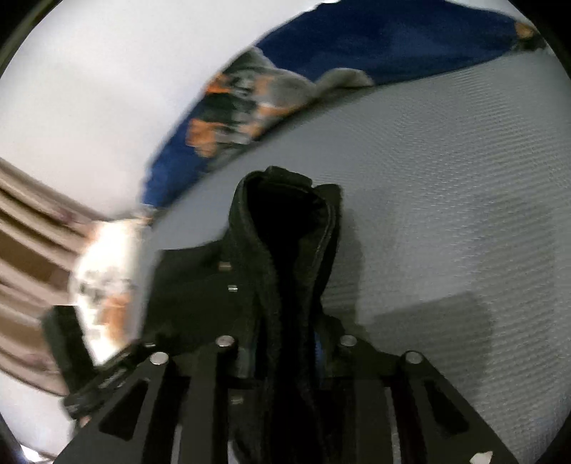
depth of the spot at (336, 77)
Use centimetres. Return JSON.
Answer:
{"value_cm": 19.8}
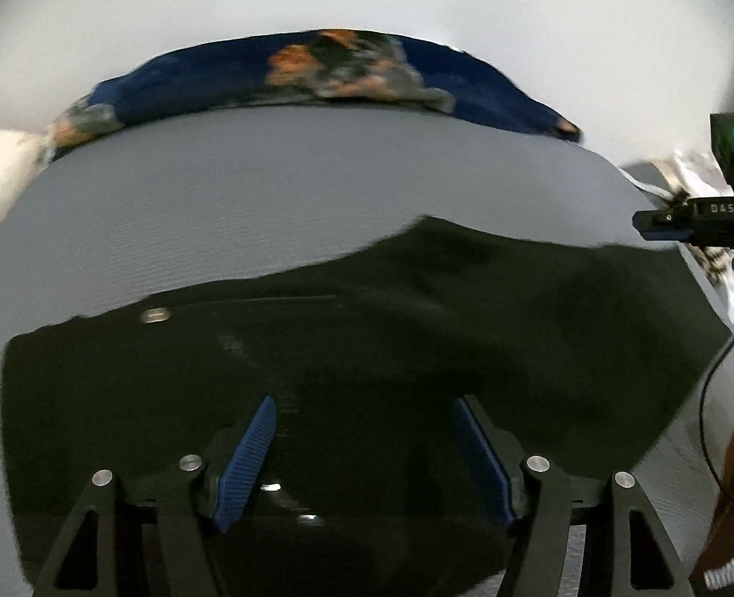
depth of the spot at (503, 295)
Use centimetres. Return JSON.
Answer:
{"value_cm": 22.3}
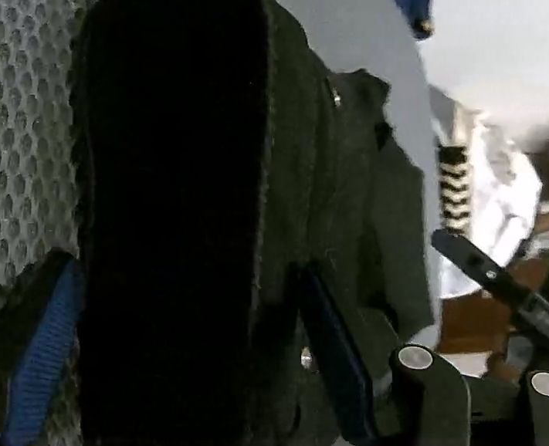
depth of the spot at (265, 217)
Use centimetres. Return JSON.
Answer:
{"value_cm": 10.4}
